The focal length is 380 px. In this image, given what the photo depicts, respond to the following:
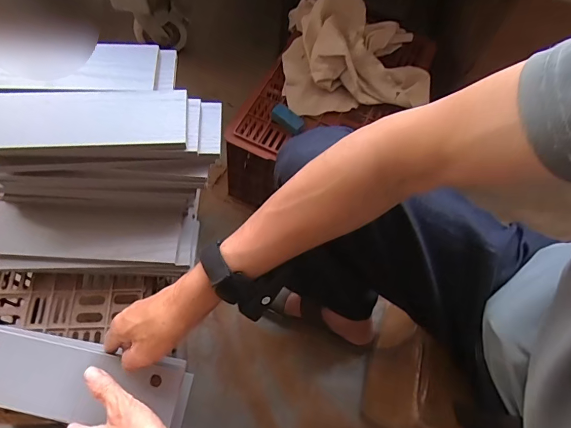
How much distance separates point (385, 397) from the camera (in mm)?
681

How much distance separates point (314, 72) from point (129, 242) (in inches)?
18.04

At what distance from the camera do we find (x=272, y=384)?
29.64 inches

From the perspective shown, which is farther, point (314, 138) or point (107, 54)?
point (107, 54)

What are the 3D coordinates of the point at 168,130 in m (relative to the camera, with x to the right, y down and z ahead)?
(-0.158, -0.113, 0.504)

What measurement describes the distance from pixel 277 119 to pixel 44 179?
0.398m

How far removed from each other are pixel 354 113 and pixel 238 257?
1.566 feet

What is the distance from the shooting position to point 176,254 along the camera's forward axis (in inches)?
21.12

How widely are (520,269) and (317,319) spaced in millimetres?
428

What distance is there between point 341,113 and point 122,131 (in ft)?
1.360

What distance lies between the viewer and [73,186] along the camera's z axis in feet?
1.624

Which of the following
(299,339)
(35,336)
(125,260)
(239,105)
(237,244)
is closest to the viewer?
(237,244)

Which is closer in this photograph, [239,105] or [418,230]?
[418,230]

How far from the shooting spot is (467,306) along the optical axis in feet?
1.441

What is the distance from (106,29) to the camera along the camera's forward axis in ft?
3.057

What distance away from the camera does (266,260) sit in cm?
36.9

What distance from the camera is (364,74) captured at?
2.388 ft

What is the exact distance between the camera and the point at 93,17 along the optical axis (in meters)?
0.910

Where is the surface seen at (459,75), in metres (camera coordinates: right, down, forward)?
(0.394, -0.318, 0.901)

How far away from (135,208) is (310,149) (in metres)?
0.279

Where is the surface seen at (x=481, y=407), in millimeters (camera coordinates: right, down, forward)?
(198, 197, 411)

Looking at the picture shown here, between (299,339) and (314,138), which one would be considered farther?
(299,339)

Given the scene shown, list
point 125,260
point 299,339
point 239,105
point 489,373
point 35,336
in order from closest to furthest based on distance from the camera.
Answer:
point 489,373 < point 35,336 < point 125,260 < point 299,339 < point 239,105
